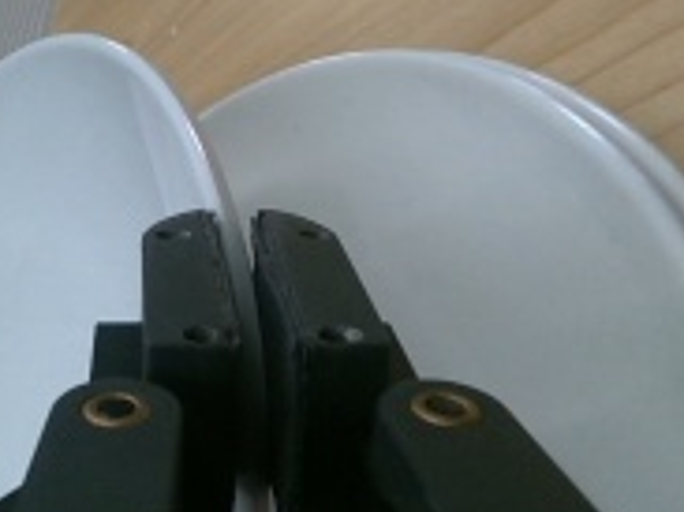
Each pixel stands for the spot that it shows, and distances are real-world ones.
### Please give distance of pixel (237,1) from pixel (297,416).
22.1 cm

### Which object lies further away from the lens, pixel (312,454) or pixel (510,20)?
pixel (510,20)

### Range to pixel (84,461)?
6.1 cm

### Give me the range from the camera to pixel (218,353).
7.7 cm

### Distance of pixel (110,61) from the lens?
15.8 cm

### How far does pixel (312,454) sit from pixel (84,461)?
2.4 cm

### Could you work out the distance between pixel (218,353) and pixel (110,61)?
10.0 cm

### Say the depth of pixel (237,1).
27.1 cm

